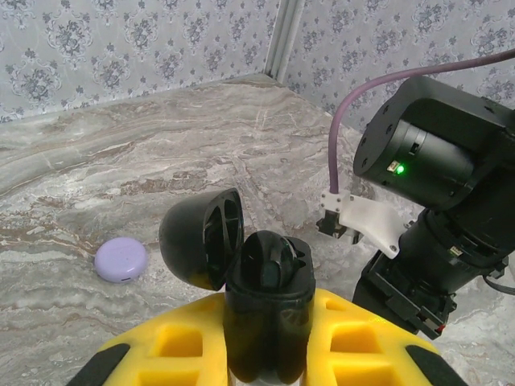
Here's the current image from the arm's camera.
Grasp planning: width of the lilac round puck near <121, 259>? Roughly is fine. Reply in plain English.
5 centimeters wide.
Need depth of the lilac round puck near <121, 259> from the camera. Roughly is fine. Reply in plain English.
I'd say 31 centimeters.
